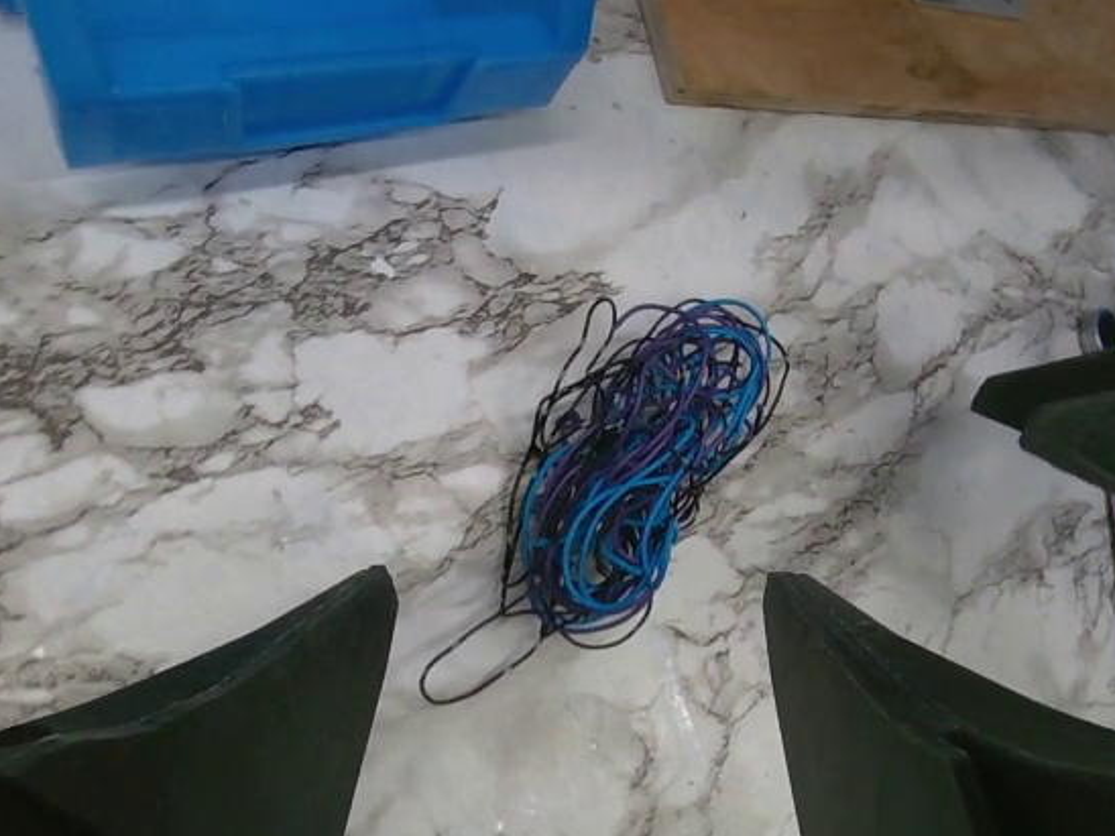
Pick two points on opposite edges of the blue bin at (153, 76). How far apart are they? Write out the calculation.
Physical size ≈ 14.8 cm
Edges: (47, 81), (562, 81)
Apparent size = 562 - 47 = 515 px
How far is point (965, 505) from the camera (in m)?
0.393
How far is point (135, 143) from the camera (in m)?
0.207
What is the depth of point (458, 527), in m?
0.267
